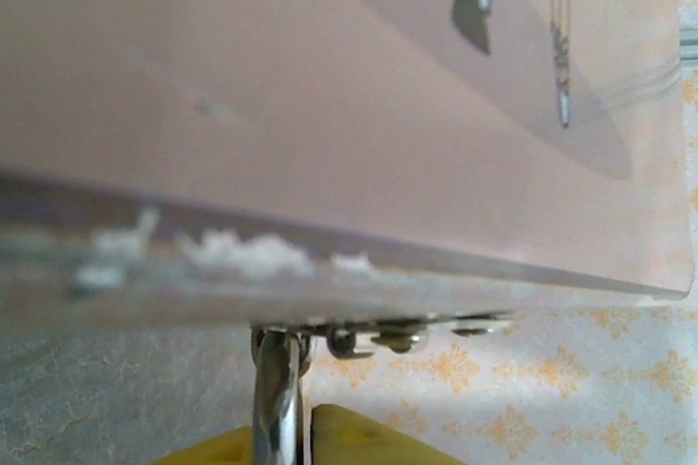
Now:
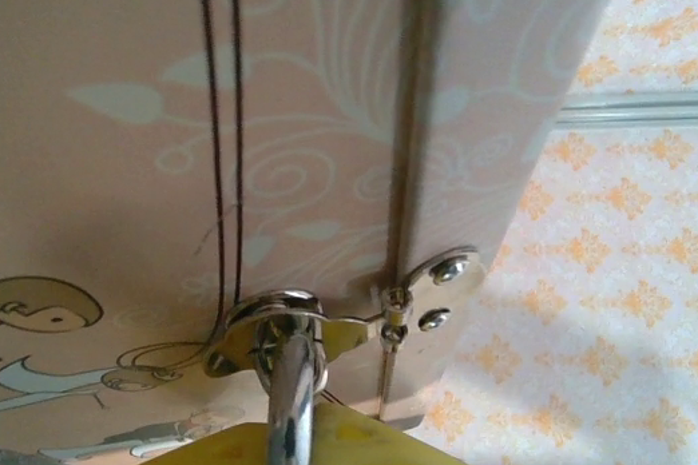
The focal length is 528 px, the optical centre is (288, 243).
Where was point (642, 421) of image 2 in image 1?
[649, 373]
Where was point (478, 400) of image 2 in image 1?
[485, 352]
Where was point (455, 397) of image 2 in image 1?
[461, 349]
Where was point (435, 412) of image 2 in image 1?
[441, 363]
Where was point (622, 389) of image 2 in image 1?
[631, 341]
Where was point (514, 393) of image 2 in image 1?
[521, 345]
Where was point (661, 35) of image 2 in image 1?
out of view
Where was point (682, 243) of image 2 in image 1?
out of view
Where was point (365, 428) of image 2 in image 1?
moved
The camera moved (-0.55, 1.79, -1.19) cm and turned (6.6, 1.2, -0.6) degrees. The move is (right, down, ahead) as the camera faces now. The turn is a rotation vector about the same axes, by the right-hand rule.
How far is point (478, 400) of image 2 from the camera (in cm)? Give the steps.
Match in image 1: (485, 352)
Lens distortion: small
With the camera's turn undone = (485, 352) rotated by (-6.6, -1.2, 0.6) degrees = (477, 418)
Parallax in y = 418 - 400 = 18 px
Pixels from centre = 418 - 243 = 175 px
Depth = (focal length * move down - pixels from centre * move ahead) / parallax = (528 * 1.79 - 175 * (-1.19)) / 18 = (945.12 - (-208.25)) / 18 = 1153.37 / 18 = 64.1 cm
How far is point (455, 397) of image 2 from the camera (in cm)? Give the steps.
Match in image 1: (461, 349)
Lens distortion: small
With the camera's turn undone = (461, 349) rotated by (-6.6, -1.2, 0.6) degrees = (452, 415)
Parallax in y = 415 - 397 = 18 px
Pixels from centre = 415 - 243 = 172 px
Depth = (focal length * move down - pixels from centre * move ahead) / parallax = (528 * 1.79 - 172 * (-1.19)) / 18 = (945.12 - (-204.68)) / 18 = 1149.8 / 18 = 63.9 cm
